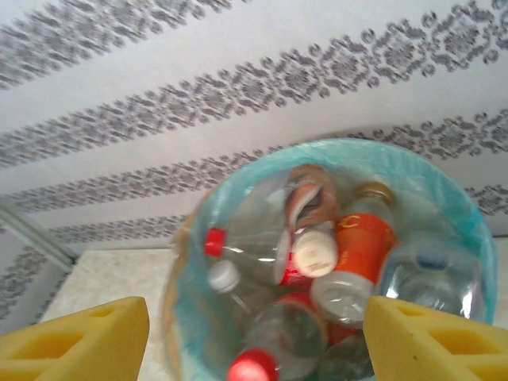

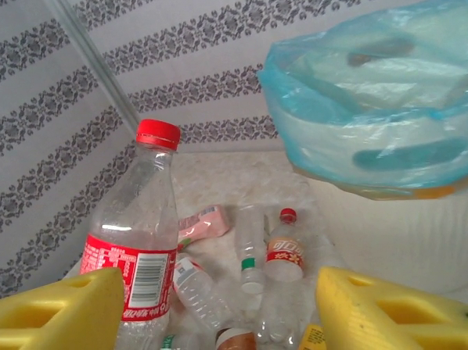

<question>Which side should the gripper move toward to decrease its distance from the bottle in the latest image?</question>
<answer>left</answer>
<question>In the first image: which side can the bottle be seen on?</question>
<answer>right</answer>
